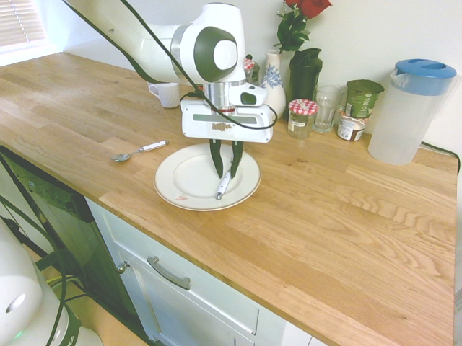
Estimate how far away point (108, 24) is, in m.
0.404
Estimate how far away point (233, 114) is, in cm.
57.9
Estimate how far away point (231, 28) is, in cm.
49.0
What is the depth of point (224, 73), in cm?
46.9
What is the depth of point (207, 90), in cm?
55.3
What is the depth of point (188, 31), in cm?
43.7
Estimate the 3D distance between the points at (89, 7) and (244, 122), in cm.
32.4
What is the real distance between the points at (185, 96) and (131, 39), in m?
0.178
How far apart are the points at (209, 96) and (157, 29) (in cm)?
14.6
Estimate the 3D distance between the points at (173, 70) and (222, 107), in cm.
13.2
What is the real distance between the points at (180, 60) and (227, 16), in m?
0.120
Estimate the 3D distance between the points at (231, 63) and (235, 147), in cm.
19.0
